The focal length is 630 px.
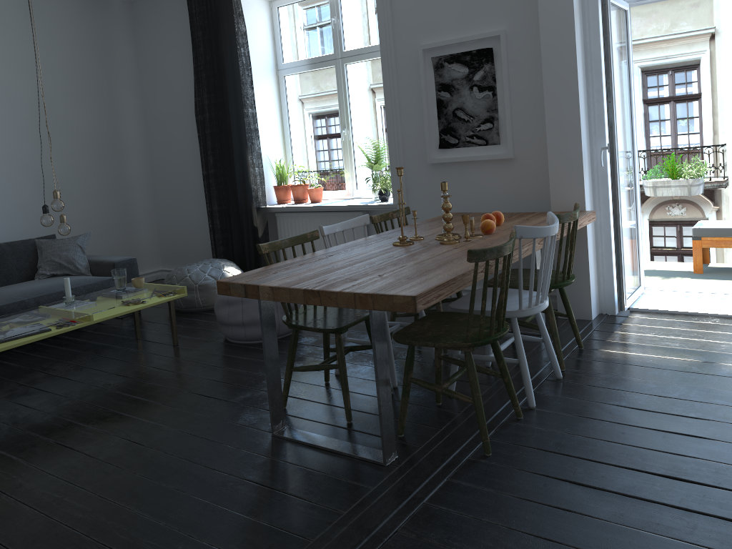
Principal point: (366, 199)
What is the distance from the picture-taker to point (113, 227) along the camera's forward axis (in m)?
6.46

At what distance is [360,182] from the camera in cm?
583

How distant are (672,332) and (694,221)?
8.77m

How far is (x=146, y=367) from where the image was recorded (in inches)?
154

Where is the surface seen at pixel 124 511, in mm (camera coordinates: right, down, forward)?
(-878, 1135, 2291)

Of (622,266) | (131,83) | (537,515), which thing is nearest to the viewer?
(537,515)

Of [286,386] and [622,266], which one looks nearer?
[286,386]

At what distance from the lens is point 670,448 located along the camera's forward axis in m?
2.39

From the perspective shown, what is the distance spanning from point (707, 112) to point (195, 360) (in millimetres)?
10265

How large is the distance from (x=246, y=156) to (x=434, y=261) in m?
3.40

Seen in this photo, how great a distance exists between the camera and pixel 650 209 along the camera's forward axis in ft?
38.5

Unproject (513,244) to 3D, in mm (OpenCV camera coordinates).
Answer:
(609, 187, 2597)

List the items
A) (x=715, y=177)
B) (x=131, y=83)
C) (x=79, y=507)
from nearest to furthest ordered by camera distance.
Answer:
(x=79, y=507) → (x=131, y=83) → (x=715, y=177)

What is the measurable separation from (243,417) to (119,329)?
90.1 inches

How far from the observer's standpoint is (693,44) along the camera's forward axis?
11.0 metres

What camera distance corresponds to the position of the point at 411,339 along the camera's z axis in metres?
2.57

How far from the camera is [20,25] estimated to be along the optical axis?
5747mm

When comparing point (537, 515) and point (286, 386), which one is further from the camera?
point (286, 386)

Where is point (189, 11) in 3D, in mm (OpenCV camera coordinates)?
(-1675, -1777, 5960)

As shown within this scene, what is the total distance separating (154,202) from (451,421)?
16.3 feet

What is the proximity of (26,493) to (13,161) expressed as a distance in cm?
397

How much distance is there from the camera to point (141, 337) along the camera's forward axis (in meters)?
4.58
